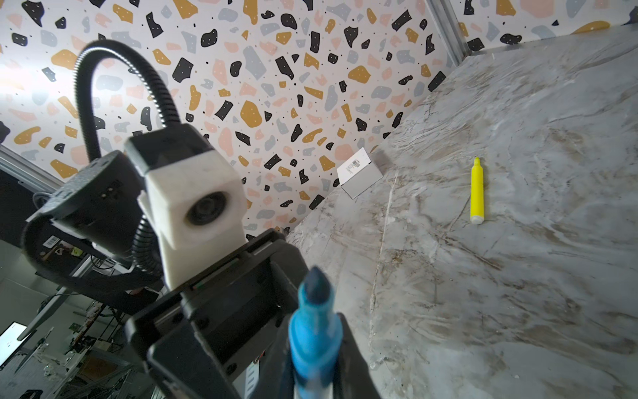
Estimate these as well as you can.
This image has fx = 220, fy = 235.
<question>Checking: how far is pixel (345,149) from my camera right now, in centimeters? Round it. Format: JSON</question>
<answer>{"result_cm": 70}</answer>
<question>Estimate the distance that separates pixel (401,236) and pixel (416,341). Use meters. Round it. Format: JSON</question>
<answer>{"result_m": 0.15}</answer>
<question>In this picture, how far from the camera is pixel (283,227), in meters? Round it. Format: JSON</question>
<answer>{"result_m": 0.77}</answer>
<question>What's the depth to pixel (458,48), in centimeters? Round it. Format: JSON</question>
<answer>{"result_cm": 62}</answer>
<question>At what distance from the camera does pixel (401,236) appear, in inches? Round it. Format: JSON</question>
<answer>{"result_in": 15}</answer>
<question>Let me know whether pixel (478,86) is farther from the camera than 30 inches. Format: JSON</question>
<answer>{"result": false}</answer>
